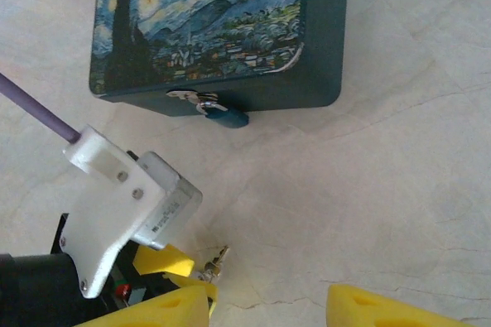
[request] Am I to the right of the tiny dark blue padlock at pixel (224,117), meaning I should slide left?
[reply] Yes.
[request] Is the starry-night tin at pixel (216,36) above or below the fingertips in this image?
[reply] Above.
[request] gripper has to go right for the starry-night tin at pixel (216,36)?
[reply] No.
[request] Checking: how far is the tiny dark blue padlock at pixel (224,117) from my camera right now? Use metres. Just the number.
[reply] 0.240
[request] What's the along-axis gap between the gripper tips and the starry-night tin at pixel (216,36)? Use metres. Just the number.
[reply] 0.133
